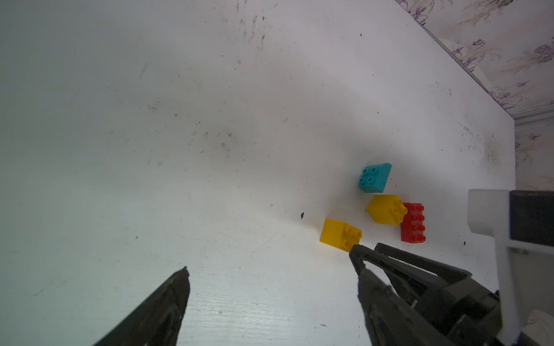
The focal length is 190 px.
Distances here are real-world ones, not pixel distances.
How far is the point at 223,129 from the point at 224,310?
19.6 centimetres

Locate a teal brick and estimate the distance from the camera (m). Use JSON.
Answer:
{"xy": [374, 178], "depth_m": 0.300}

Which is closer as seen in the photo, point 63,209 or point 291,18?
point 63,209

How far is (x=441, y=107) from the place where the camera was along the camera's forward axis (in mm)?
446

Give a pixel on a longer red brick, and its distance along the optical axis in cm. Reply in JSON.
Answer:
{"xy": [413, 222], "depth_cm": 33.6}

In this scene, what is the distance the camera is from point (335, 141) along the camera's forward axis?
0.307 metres

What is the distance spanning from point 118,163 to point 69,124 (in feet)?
0.167

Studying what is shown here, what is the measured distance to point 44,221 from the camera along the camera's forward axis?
168 millimetres

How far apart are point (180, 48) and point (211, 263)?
0.236 m

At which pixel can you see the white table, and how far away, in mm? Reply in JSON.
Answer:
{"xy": [150, 150], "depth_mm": 205}

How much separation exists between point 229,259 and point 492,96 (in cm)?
89.7

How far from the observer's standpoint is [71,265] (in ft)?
0.567

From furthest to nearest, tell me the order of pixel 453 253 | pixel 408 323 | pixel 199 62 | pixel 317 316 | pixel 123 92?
1. pixel 453 253
2. pixel 317 316
3. pixel 199 62
4. pixel 123 92
5. pixel 408 323

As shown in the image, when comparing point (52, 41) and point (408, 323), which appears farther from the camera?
point (52, 41)

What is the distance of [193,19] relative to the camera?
23.7 centimetres

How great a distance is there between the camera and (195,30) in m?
0.236

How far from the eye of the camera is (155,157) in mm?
206

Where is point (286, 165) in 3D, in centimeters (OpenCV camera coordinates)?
(1.8, -0.7, 26.8)

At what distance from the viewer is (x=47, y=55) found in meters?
0.179

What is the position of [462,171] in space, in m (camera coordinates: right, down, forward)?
(0.446, 0.003, 0.457)
